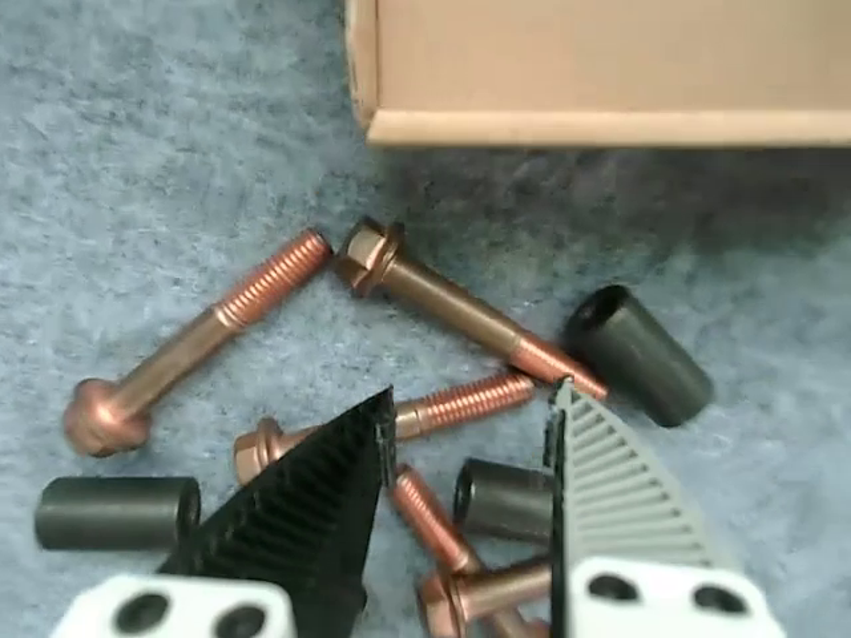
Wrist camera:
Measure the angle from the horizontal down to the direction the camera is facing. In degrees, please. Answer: About 76°
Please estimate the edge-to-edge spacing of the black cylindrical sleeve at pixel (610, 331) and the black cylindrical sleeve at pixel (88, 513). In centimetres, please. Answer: About 9.9 centimeters
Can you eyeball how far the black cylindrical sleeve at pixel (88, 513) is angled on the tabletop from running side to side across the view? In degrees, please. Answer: About 1°
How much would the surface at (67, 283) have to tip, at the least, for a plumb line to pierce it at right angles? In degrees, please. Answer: About 0°
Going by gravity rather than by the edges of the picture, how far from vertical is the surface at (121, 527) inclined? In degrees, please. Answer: About 84°
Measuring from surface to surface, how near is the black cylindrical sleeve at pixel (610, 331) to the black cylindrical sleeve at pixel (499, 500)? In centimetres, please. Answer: About 2.8 centimeters
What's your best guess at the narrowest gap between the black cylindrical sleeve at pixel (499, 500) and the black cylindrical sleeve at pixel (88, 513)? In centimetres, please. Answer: About 6.5 centimeters
